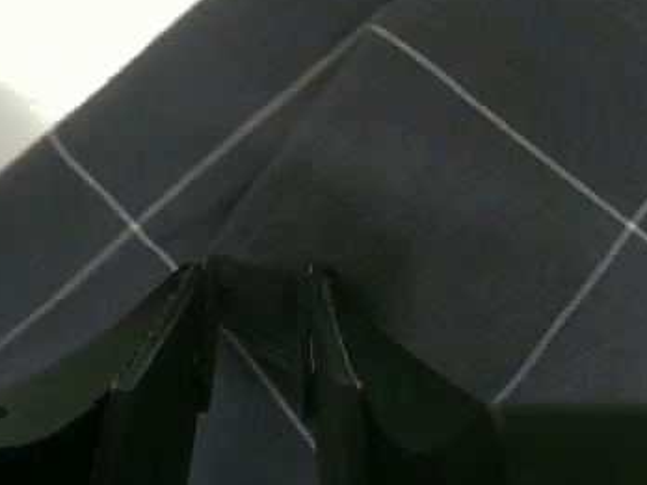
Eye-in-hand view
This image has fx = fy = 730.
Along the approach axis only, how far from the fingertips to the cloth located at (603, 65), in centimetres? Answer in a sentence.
The approach depth from the fingertips to the cloth located at (603, 65) is about 3.2 cm.
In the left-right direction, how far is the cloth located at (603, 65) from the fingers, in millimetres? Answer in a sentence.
The TCP must translate sideways to align with the cloth located at (603, 65), by 70 mm to the right.
